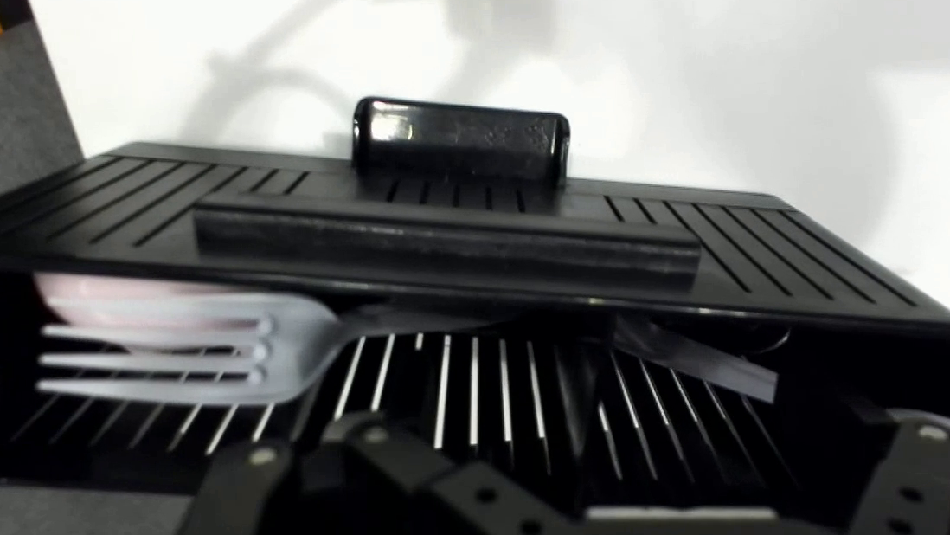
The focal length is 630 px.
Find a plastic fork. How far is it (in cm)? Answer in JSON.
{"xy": [287, 336], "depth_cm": 13.7}
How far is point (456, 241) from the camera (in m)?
0.15
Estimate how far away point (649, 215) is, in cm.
19.9
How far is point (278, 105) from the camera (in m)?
0.23
